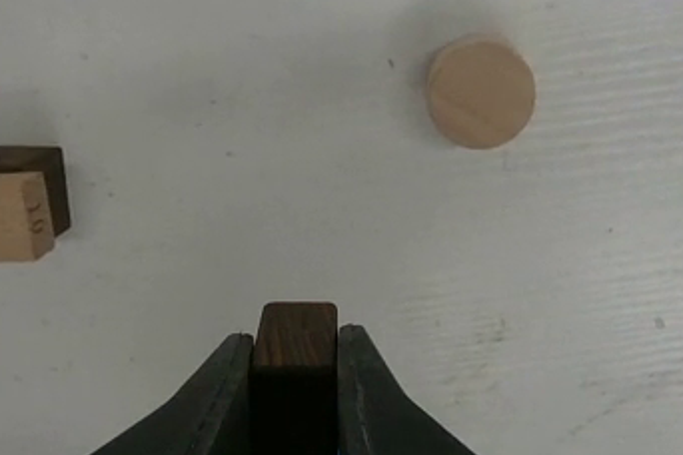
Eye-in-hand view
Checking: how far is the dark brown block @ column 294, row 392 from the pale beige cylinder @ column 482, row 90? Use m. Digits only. 0.114
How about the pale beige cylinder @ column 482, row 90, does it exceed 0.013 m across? Yes.
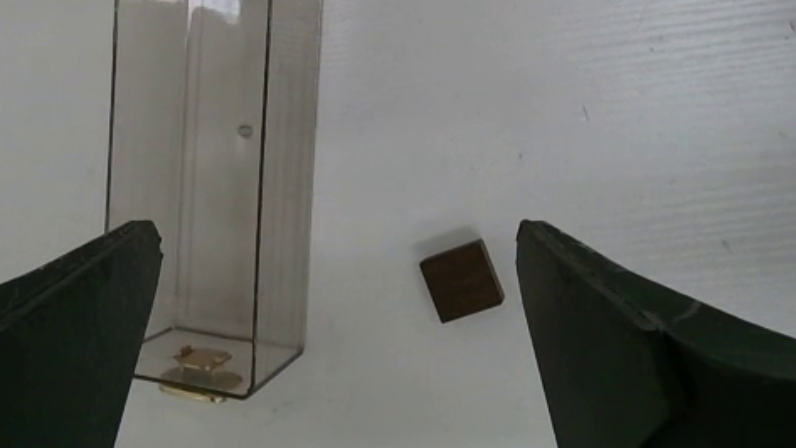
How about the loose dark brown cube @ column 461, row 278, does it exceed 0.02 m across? Yes.
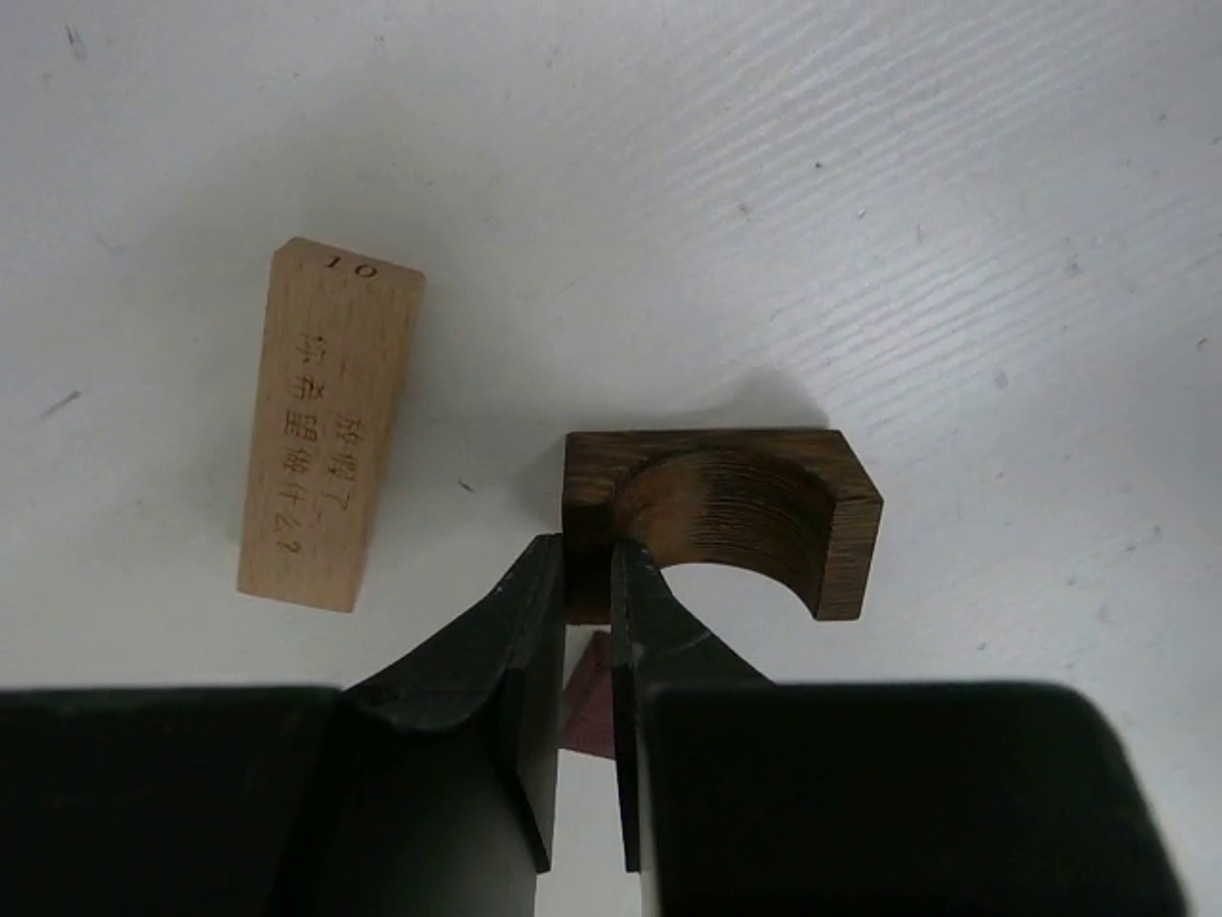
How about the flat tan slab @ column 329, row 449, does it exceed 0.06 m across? No.
